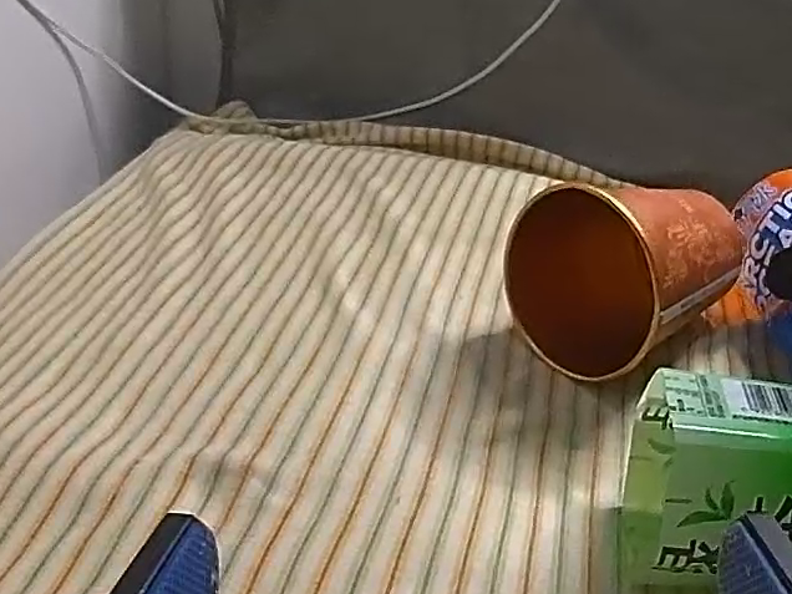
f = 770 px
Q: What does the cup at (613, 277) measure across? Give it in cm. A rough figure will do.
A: ~9 cm
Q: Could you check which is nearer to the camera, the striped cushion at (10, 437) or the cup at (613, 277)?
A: The striped cushion
